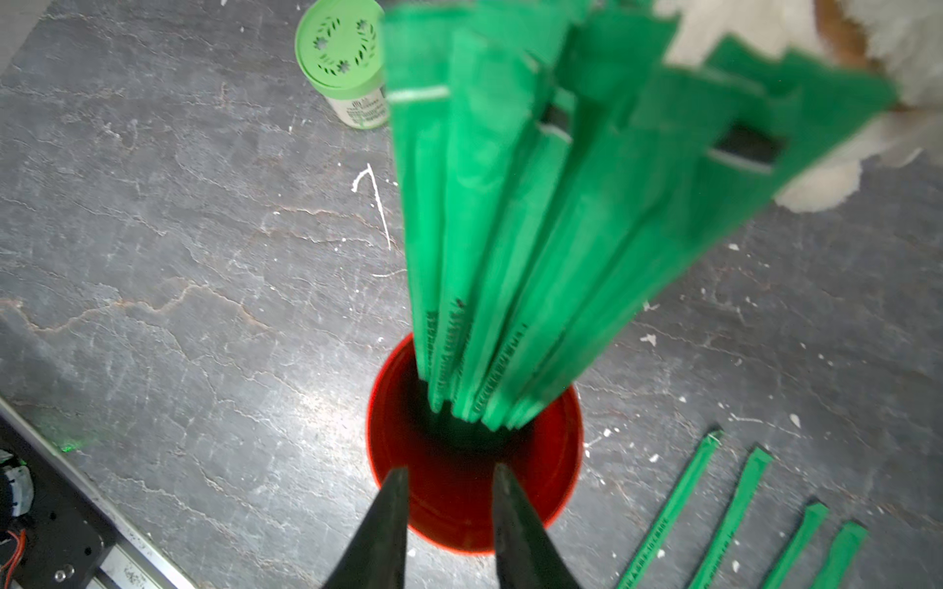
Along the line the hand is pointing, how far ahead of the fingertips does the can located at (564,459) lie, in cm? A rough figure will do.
I'd say 4 centimeters.
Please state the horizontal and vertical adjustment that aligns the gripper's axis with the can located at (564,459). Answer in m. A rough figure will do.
You'd move 0.05 meters right and 0.04 meters down.
